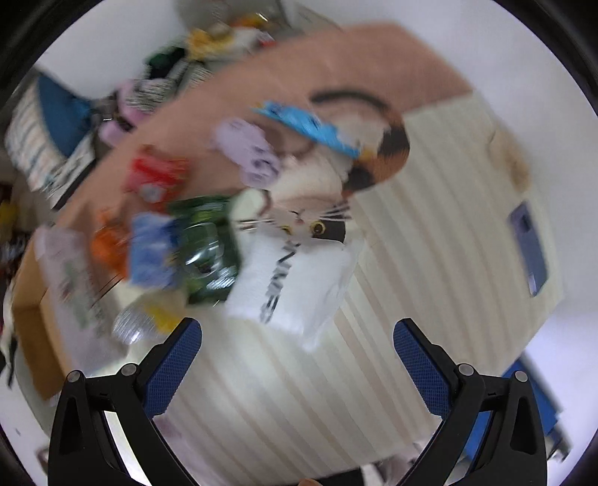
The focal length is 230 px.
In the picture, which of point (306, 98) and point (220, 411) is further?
point (306, 98)

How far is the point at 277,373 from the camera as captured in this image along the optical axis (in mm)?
212

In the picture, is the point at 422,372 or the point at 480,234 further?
the point at 480,234

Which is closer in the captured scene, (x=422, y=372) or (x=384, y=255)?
(x=422, y=372)

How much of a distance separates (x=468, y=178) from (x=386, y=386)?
27.1cm

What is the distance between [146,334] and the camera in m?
0.22

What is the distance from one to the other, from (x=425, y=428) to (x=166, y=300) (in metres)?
0.36

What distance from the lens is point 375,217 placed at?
225 millimetres

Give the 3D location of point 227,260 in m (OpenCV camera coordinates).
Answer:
(-0.071, 0.007, 0.228)

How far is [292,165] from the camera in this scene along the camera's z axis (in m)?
0.24

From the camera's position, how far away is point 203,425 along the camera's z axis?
0.21 m

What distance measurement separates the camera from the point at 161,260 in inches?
9.07

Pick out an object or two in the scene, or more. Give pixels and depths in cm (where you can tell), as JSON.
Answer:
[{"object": "dark phone", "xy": [529, 249]}, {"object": "white pack", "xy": [295, 284], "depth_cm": 21.1}, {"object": "tablecloth", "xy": [430, 224], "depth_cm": 22.1}]

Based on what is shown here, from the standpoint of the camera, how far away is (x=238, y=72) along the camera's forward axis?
0.858 feet

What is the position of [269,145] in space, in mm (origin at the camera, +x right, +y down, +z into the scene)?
(-31, -122, 241)

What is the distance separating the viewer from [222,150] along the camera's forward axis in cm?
23.9

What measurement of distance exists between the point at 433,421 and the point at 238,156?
40.2 cm

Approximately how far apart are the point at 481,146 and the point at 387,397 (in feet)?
1.19
